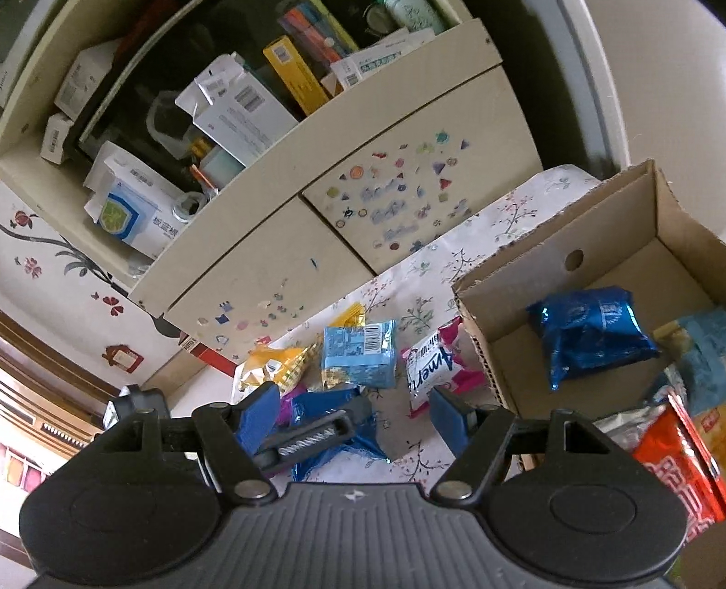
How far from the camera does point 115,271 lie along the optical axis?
0.375 metres

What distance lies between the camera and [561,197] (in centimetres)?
32.1

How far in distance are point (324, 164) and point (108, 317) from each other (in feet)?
3.562

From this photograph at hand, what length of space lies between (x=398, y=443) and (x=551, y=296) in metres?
0.175

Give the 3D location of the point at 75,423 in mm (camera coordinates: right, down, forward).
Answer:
(-1252, 543, 1008)

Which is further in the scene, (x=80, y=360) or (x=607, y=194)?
(x=80, y=360)

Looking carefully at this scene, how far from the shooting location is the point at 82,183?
1.132ft

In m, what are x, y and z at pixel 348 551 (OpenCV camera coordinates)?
(-0.002, 0.038, 0.040)

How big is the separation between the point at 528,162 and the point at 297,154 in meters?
0.273

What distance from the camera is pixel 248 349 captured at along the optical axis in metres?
0.490

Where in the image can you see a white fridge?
(663, 88)

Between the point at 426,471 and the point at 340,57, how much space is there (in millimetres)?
427

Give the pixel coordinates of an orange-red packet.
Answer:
(681, 470)

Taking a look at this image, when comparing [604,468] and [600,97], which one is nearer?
[604,468]

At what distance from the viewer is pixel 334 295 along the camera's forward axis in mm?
449

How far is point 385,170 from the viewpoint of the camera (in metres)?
0.350

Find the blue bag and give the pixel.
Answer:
[365, 438]

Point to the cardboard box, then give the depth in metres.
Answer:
(548, 253), 0.212 metres

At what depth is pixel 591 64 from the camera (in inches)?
9.06

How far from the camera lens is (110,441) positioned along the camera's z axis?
0.060m

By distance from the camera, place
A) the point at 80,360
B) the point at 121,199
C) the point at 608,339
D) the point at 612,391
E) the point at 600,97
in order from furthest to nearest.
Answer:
the point at 80,360, the point at 121,199, the point at 600,97, the point at 612,391, the point at 608,339

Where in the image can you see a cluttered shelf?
[226,112]
